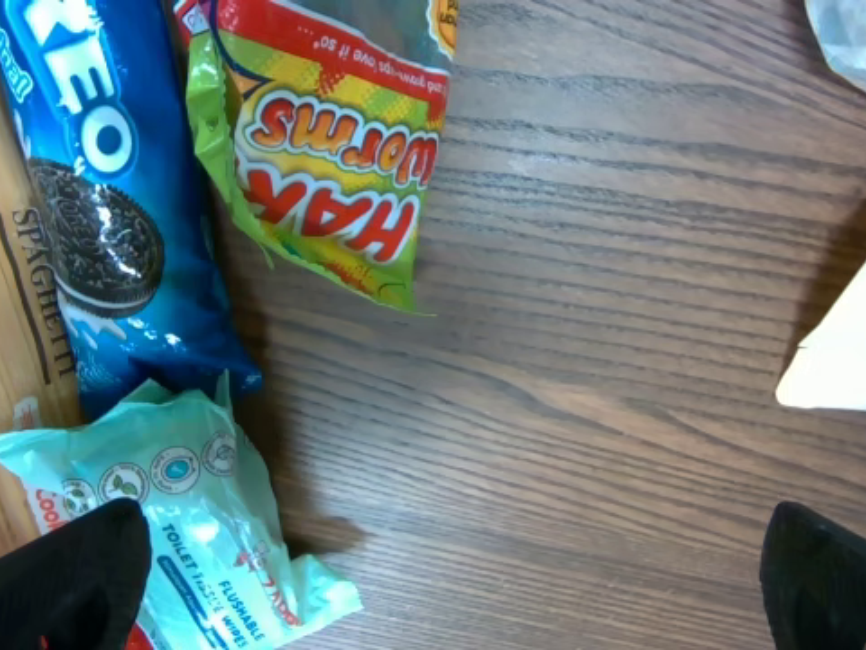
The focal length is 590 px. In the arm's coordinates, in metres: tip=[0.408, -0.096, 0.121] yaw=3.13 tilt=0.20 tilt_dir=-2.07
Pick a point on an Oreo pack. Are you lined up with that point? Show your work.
Oreo pack: at (82, 51)
Where the gripper would land: (413, 321)
Offset right in the picture: about -0.088 m
Offset up in the picture: about 0.085 m
Picture right, in the arm's axes = (cos(yaw), sin(yaw)) = (cos(3.13), sin(3.13)) = (-1.000, 0.012)
Picture up, in the arm's axes = (-sin(yaw), cos(yaw)) = (-0.012, -1.000)
Move = offset right * picture right + offset up * picture up = -0.088 * (-1.000, 0.012) + 0.085 * (-0.012, -1.000) = (0.087, -0.086) m
New position = tip + move = (0.408, -0.096) + (0.087, -0.086) = (0.495, -0.182) m
Distance to move = sqrt(0.087^2 + (-0.086)^2) = 0.122 m
Lined up (within 0.02 m)? 0.122 >= 0.02, so no
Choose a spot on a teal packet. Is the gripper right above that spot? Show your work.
Teal packet: at (166, 454)
Where the gripper would land: (413, 321)
Offset right in the picture: about -0.077 m
Offset up in the picture: about -0.029 m
Picture right, in the arm's axes = (cos(yaw), sin(yaw)) = (cos(3.13), sin(3.13)) = (-1.000, 0.012)
Picture up, in the arm's axes = (-sin(yaw), cos(yaw)) = (-0.012, -1.000)
Move = offset right * picture right + offset up * picture up = -0.077 * (-1.000, 0.012) + (-0.029) * (-0.012, -1.000) = (0.077, 0.028) m
New position = tip + move = (0.408, -0.096) + (0.077, 0.028) = (0.485, -0.068) m
Distance to move = sqrt(0.077^2 + 0.028^2) = 0.082 m
Lined up (within 0.02 m)? 0.082 >= 0.02, so no
